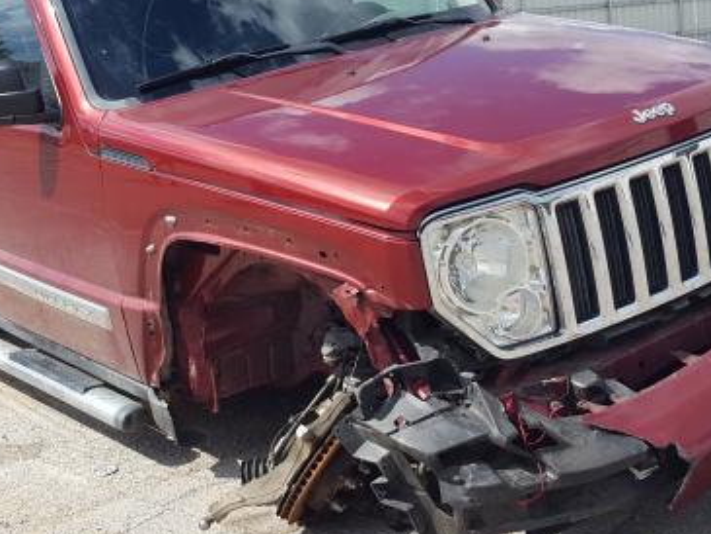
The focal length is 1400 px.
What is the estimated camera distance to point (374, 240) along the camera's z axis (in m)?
3.57

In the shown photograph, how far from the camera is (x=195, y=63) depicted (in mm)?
4777

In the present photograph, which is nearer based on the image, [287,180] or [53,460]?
[287,180]

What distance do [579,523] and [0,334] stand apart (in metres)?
3.42

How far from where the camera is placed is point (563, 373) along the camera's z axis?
12.2 ft

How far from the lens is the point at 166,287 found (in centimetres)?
450

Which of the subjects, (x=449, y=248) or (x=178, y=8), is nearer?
(x=449, y=248)

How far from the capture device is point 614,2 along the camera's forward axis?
38.5m

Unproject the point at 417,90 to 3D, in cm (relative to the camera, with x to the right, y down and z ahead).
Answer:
(19, -53, 424)

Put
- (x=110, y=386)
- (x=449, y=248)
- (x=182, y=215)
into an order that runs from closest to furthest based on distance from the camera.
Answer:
(x=449, y=248) → (x=182, y=215) → (x=110, y=386)

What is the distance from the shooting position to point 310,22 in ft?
16.6

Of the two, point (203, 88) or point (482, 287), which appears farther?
point (203, 88)

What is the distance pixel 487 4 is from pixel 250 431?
2.01 metres

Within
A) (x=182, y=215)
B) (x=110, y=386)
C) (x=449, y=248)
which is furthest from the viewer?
(x=110, y=386)

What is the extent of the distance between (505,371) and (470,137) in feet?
2.07

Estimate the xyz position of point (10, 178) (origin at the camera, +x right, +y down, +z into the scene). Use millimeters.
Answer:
(-1284, -331, 5238)

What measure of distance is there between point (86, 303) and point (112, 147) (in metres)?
0.65

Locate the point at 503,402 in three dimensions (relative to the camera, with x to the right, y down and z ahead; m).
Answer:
(0.38, 0.34, 3.59)

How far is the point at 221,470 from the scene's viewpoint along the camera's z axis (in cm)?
504

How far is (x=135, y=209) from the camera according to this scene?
4.48 m

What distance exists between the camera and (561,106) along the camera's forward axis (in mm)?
3959

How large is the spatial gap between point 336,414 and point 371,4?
1.97 m

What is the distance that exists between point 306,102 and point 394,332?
2.92 ft
